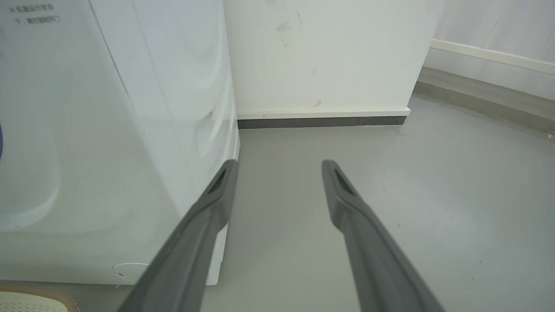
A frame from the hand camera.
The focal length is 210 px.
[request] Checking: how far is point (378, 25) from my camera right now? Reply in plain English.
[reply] The depth of point (378, 25) is 0.670 meters.
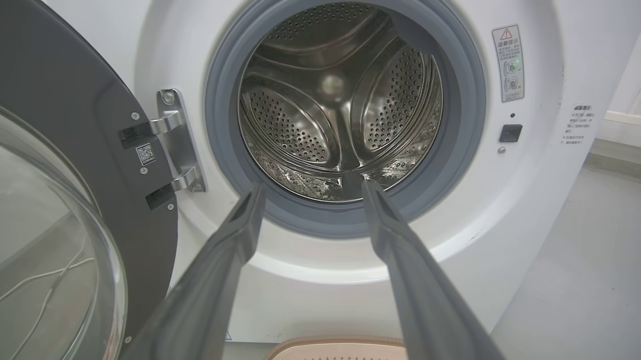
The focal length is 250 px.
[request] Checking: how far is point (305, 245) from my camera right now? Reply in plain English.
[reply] The depth of point (305, 245) is 0.405 meters.
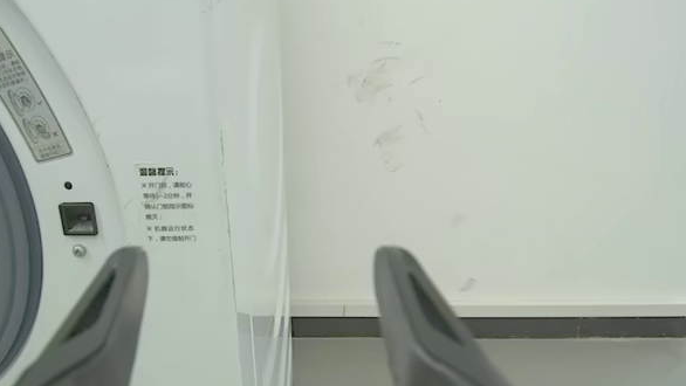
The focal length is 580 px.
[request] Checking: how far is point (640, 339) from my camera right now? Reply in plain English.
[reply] The depth of point (640, 339) is 1.075 meters.
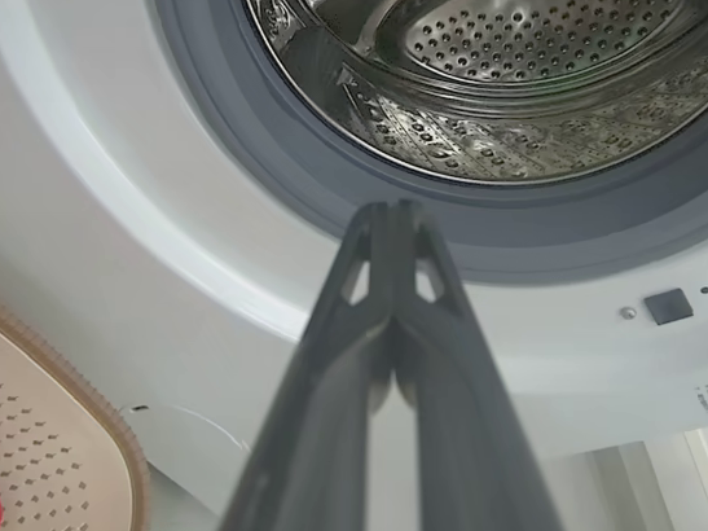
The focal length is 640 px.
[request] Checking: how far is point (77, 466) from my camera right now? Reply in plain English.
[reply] The depth of point (77, 466) is 0.460 meters.
